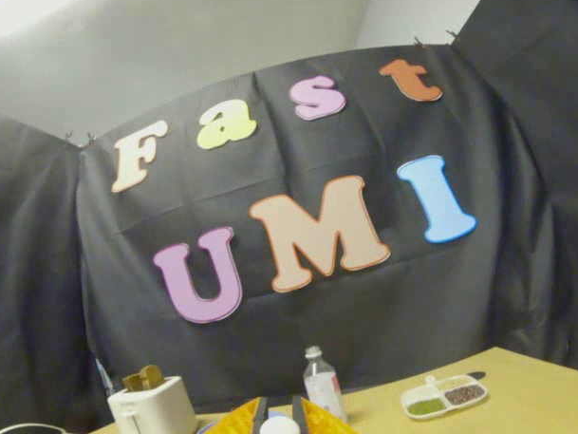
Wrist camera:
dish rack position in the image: Dish rack not visible.
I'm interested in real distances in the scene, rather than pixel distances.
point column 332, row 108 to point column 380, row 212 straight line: 457 mm.
